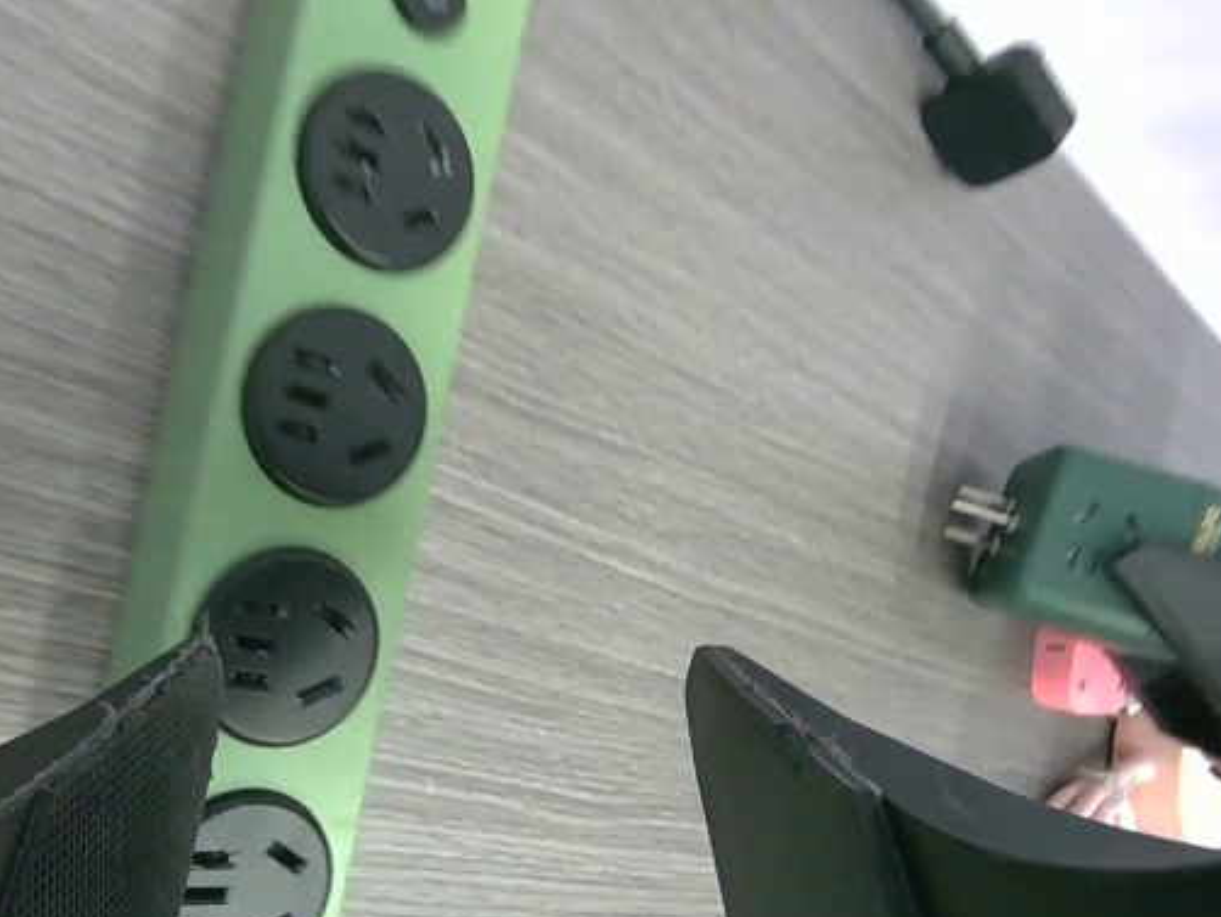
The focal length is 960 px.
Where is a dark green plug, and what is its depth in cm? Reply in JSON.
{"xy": [1078, 507], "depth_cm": 30.7}
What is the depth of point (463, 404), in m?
0.224
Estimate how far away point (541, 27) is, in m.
0.227
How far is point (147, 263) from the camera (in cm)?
18.2
